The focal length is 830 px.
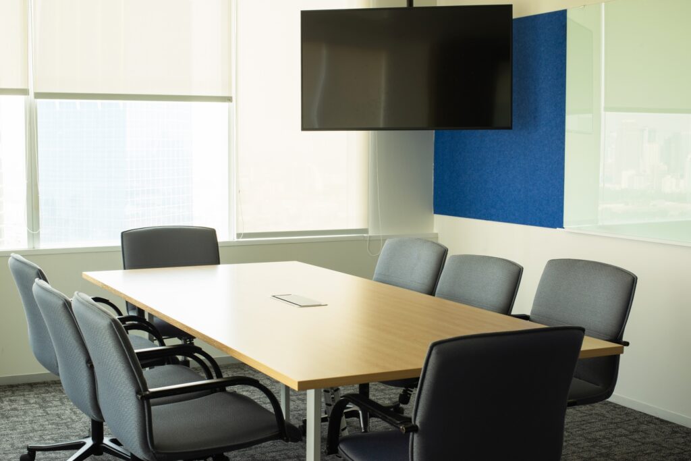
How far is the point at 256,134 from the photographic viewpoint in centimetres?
612

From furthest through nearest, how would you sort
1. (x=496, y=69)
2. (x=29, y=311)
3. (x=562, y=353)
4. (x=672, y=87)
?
(x=496, y=69) > (x=672, y=87) > (x=29, y=311) > (x=562, y=353)

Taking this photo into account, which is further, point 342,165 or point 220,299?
point 342,165

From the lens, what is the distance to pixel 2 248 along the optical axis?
5.41 m

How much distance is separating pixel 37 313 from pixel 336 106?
2.78 m

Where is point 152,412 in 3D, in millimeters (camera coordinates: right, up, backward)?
(-729, -687, -3137)

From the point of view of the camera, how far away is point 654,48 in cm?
471

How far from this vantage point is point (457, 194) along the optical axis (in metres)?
6.54

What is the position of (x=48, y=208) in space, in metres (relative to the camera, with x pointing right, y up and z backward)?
(-1.98, 0.15, -5.52)

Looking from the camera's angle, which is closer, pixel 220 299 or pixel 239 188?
pixel 220 299

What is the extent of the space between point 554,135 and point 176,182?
2639 millimetres

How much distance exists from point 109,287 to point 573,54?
3.20 m

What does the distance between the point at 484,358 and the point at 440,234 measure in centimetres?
443

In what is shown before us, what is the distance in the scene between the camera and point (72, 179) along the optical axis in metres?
5.57

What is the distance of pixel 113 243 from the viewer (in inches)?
226

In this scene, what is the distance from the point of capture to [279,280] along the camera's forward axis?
4480 millimetres

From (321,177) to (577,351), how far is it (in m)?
4.04

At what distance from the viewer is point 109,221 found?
5.73m

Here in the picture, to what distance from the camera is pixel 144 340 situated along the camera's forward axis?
426cm

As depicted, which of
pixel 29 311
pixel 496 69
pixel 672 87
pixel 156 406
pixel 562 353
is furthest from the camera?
pixel 496 69

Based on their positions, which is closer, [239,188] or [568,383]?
[568,383]

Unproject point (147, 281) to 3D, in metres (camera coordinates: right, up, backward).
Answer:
(-1.05, -0.27, -4.39)

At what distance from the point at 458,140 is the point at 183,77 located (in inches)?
85.7
